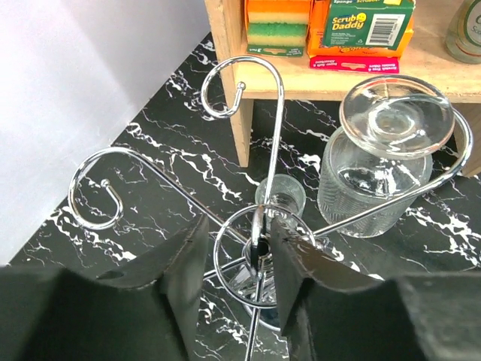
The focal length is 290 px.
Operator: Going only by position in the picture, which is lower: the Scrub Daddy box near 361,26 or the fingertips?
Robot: The fingertips are lower in the picture.
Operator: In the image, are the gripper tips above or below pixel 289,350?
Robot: The gripper tips appear above pixel 289,350 in the image.
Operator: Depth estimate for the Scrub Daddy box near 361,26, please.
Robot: Approximately 26.8 centimetres.
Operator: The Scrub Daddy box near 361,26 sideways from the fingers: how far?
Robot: From here, 11.1 centimetres to the right.
